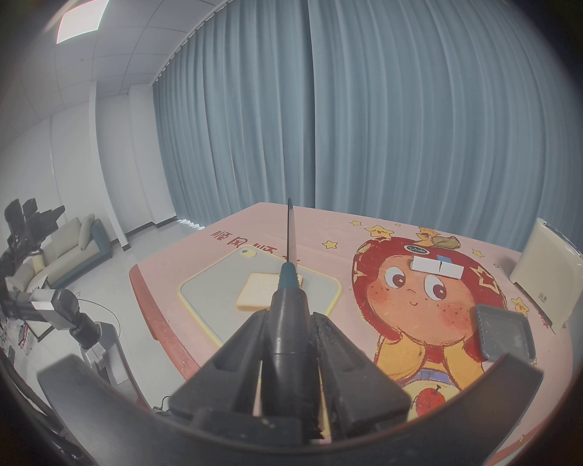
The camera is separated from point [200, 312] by 21.3 centimeters.
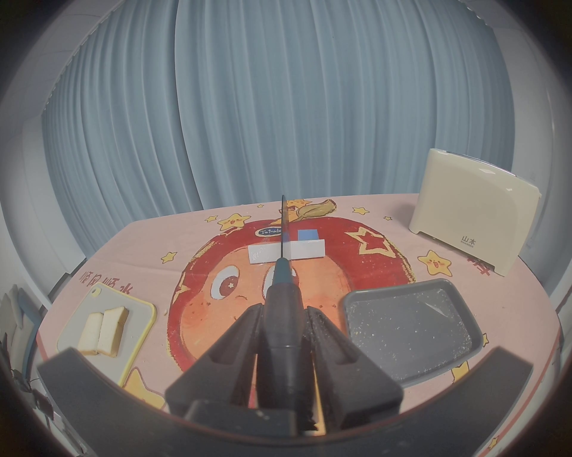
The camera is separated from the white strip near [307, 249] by 22.6 centimeters.
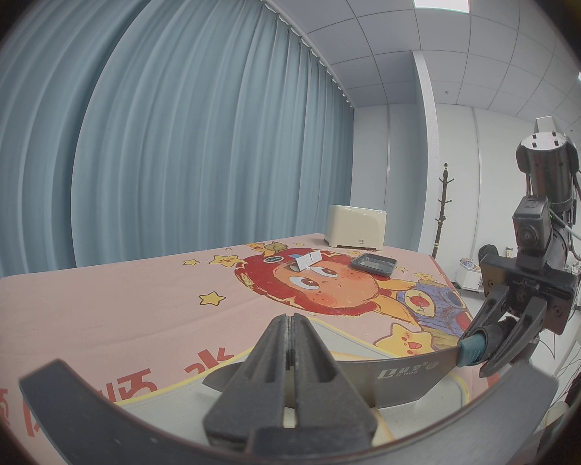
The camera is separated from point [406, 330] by 17.1 centimeters.
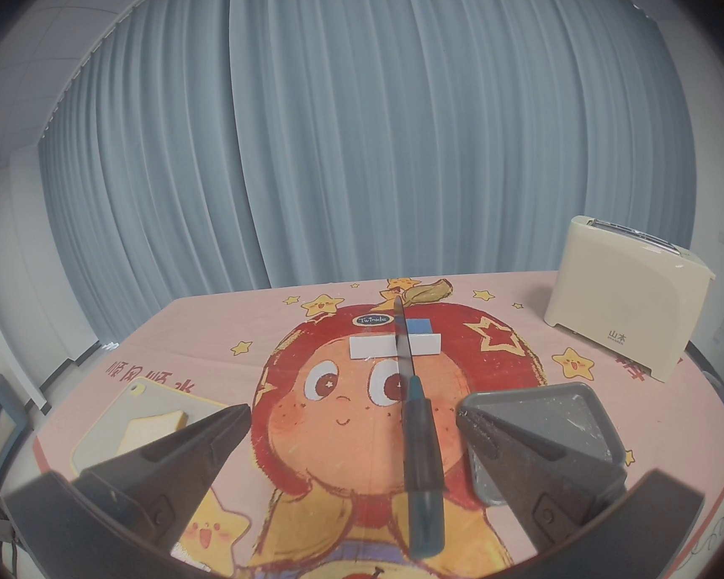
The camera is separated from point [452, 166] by 79.0 centimeters.
